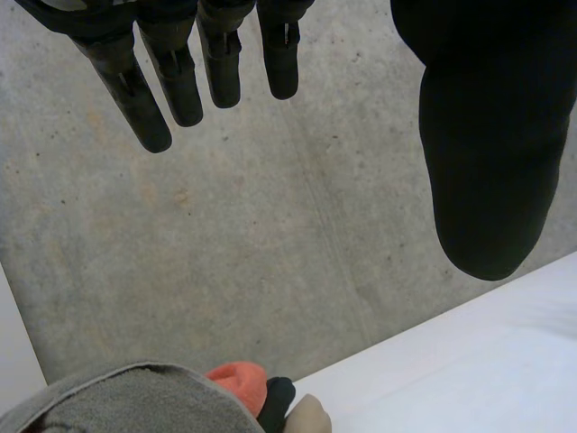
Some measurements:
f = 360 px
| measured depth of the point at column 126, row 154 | 646 millimeters |
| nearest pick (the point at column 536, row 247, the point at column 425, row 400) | the point at column 425, row 400 |
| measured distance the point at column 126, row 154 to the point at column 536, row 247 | 894 millimeters |
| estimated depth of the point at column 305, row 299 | 699 millimeters |
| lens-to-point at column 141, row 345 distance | 641 millimeters |
